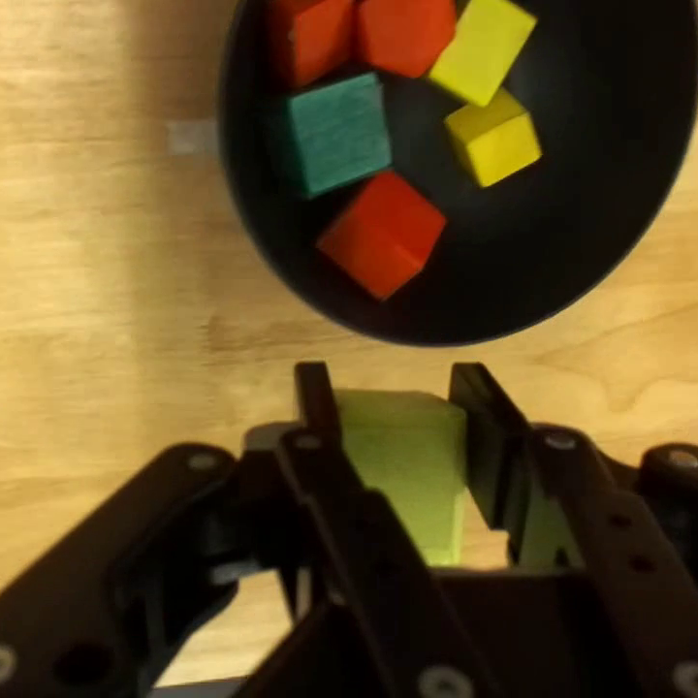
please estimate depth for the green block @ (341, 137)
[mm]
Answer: 271 mm
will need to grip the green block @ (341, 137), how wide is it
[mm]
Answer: 41 mm
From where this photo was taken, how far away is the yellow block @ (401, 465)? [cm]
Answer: 15.0 cm
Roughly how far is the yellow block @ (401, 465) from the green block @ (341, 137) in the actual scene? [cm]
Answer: 16.1 cm
